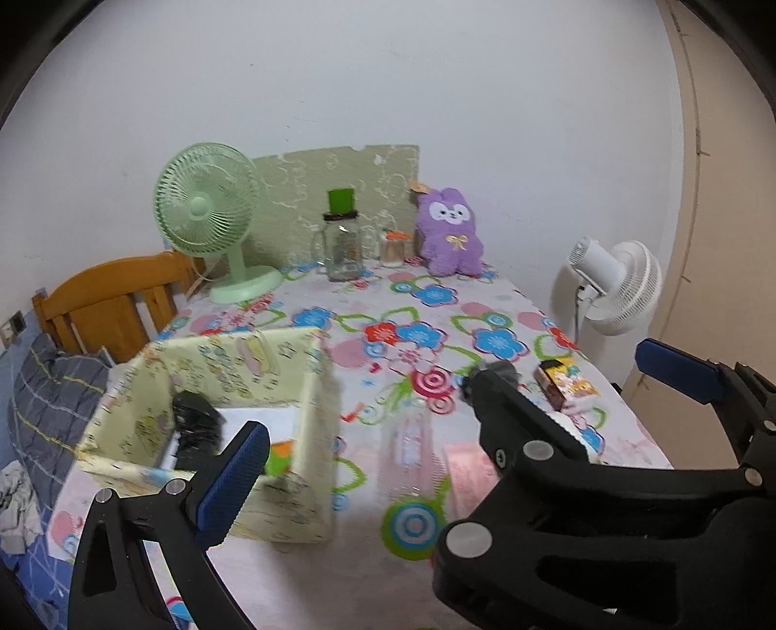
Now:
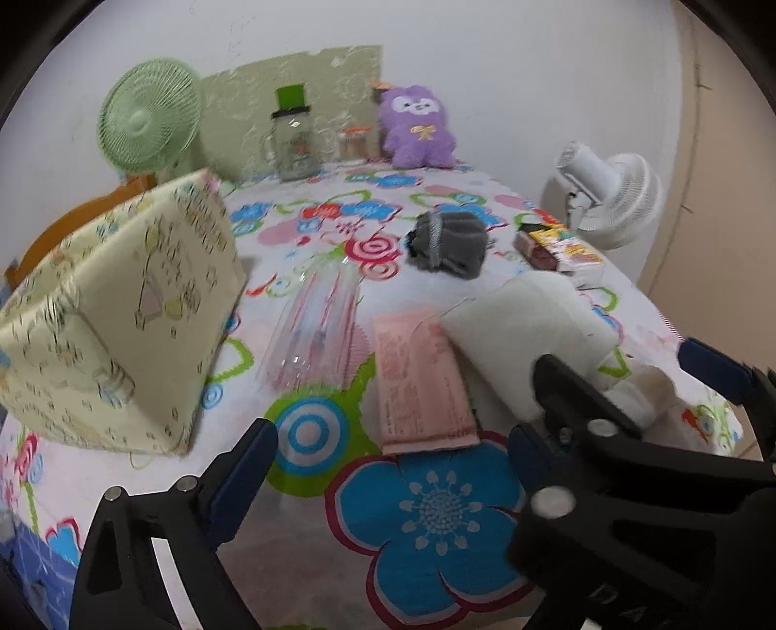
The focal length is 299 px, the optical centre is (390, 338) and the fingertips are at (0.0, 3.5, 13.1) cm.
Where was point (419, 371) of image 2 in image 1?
[478, 488]
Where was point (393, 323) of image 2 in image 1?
[459, 454]
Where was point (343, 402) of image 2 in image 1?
[433, 506]
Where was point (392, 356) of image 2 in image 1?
[461, 479]
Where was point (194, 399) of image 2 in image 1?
[332, 507]
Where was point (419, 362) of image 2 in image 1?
[478, 482]
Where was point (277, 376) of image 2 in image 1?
[387, 490]
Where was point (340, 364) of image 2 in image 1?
[428, 482]
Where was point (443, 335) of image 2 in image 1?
[490, 463]
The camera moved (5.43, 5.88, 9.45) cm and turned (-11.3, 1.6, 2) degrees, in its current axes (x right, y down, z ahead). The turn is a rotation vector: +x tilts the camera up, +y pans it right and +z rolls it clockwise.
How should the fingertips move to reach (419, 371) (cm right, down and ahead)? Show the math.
Match in image 1: (478, 488)
Lens distortion: too large to triangulate
Estimated depth ≈ 13.8 cm
Right of the camera = (x − centre x) × depth ÷ focal length = (419 − 390) × 13.8 ÷ 299 = 1.3 cm
Down from the camera = (y − centre y) × depth ÷ focal length = (371 − 338) × 13.8 ÷ 299 = 1.5 cm
From the fingertips = (right, down, depth) − fingertips = (1.3, 1.5, 13.8) − (0.0, 3.5, 13.1) = (1.3, -2.0, 0.7) cm
Between the fingers? maybe
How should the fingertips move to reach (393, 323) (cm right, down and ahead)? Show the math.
Match in image 1: (459, 454)
Lens distortion: too large to triangulate
Estimated depth ≈ 16.6 cm
Right of the camera = (x − centre x) × depth ÷ focal length = (393 − 390) × 16.6 ÷ 299 = 0.2 cm
Down from the camera = (y − centre y) × depth ÷ focal length = (323 − 338) × 16.6 ÷ 299 = -0.8 cm
From the fingertips = (right, down, depth) − fingertips = (0.2, -0.8, 16.6) − (0.0, 3.5, 13.1) = (0.2, -4.3, 3.5) cm
Between the fingers? no
